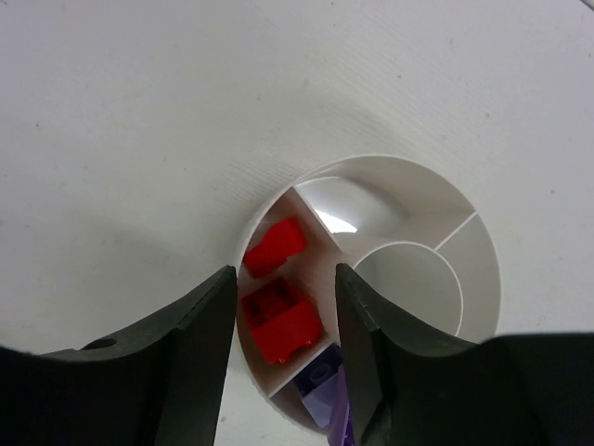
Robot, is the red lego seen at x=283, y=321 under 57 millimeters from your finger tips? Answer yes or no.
yes
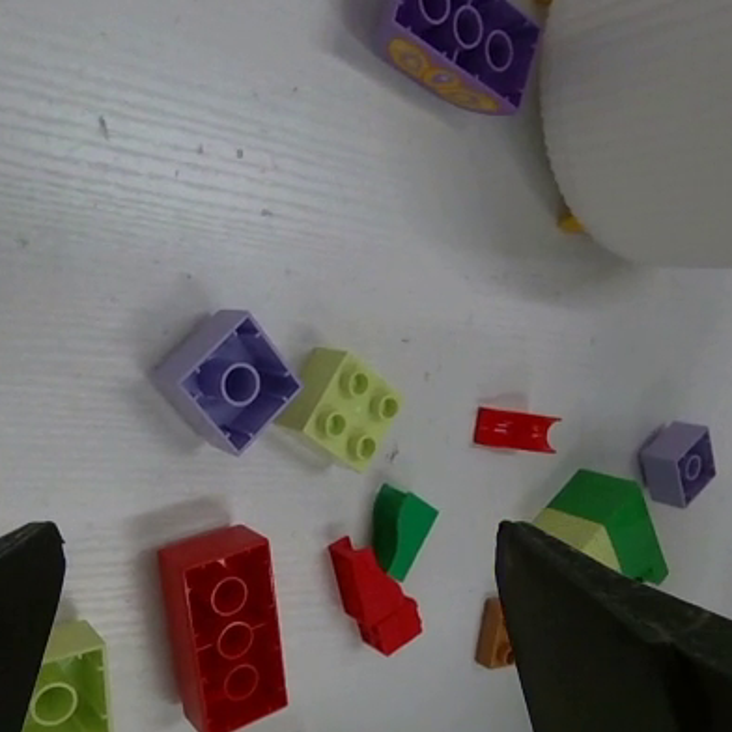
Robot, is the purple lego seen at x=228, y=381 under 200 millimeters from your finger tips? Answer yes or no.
yes
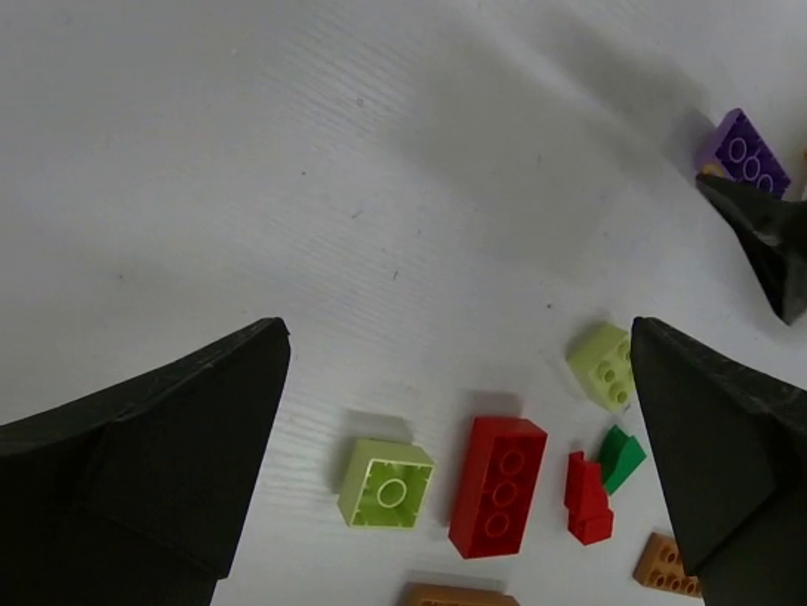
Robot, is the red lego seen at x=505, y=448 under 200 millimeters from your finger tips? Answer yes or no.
yes
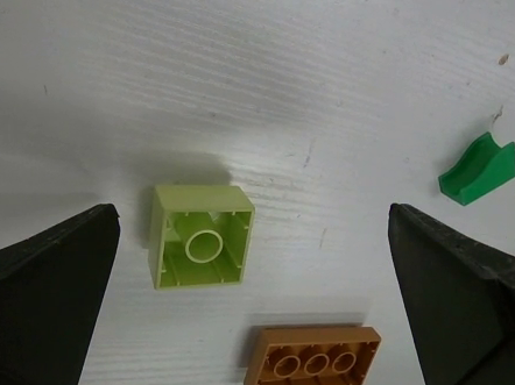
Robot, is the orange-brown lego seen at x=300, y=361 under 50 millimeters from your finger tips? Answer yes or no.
no
